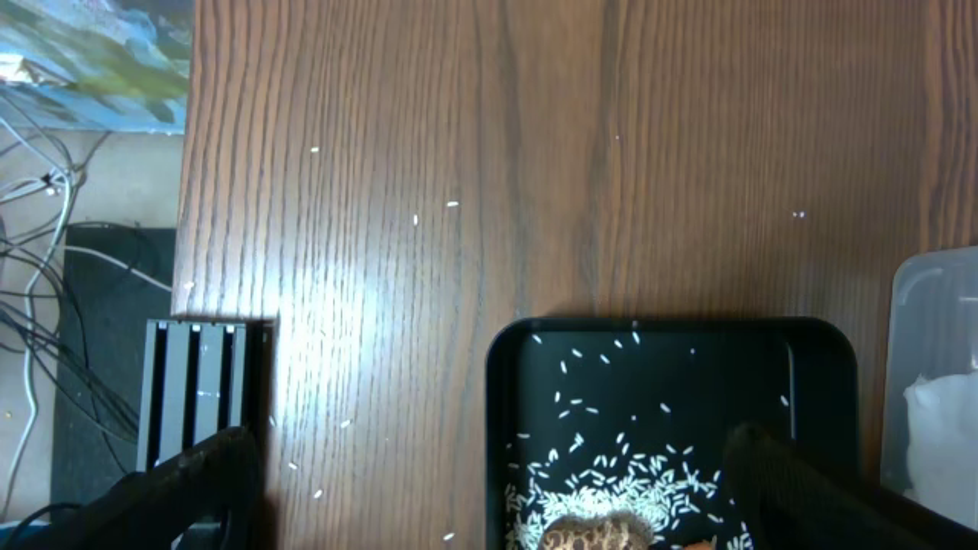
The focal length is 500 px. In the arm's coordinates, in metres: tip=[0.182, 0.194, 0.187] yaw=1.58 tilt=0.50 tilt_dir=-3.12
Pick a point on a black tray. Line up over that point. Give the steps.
Black tray: pixel (711, 367)
Where the gripper would land: (491, 355)
Error right in the image ~ 0.127 m
Error up in the image ~ -0.008 m
Image right, in the arm's axes = (cos(yaw), sin(yaw)) = (cos(1.58), sin(1.58)) = (-0.009, 1.000)
Image up, in the arm's axes = (-sin(yaw), cos(yaw)) = (-1.000, -0.009)
Move = error right * image right + error up * image up = 0.127 * (-0.009, 1.000) + (-0.008) * (-1.000, -0.009) = (0.007, 0.127) m
New position = tip + move = (0.182, 0.194) + (0.007, 0.127) = (0.189, 0.321) m
Length of the move = sqrt(0.007**2 + 0.127**2) = 0.127 m
Already lined up (within 0.02 m)? 0.127 >= 0.02, so no
